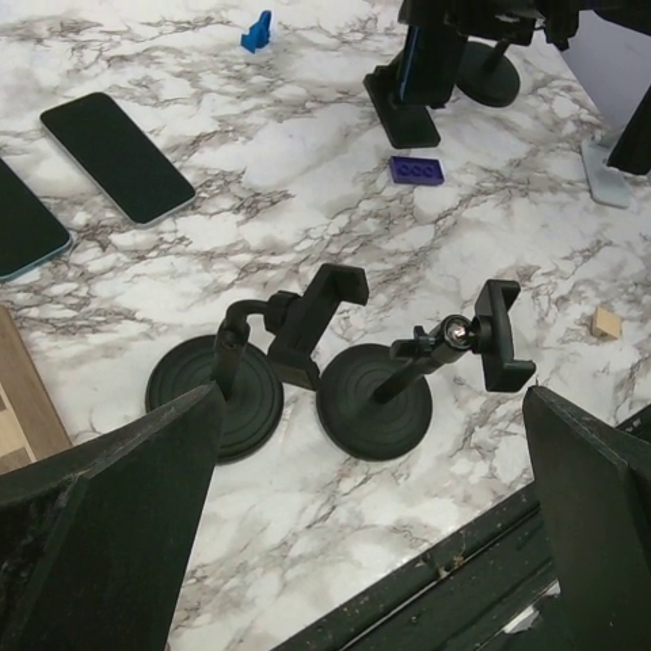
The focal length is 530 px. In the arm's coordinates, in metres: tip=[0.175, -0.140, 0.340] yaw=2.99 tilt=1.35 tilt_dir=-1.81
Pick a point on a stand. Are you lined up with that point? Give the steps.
Stand: at (375, 393)
Where the gripper would land, going straight down: (243, 524)
Error right in the picture ~ 0.101 m
Error up in the picture ~ 0.116 m
Picture right, in the arm's axes = (cos(yaw), sin(yaw)) = (cos(2.99), sin(2.99)) = (-0.989, 0.151)
Picture up, in the arm's axes = (-sin(yaw), cos(yaw)) = (-0.151, -0.989)
Move = error right * picture right + error up * picture up = 0.101 * (-0.989, 0.151) + 0.116 * (-0.151, -0.989) = (-0.117, -0.099) m
New position = tip + move = (0.175, -0.140) + (-0.117, -0.099) = (0.058, -0.239) m
Length of the move = sqrt((-0.117)**2 + (-0.099)**2) = 0.153 m
Lined up (within 0.02 m)? 0.153 >= 0.02, so no
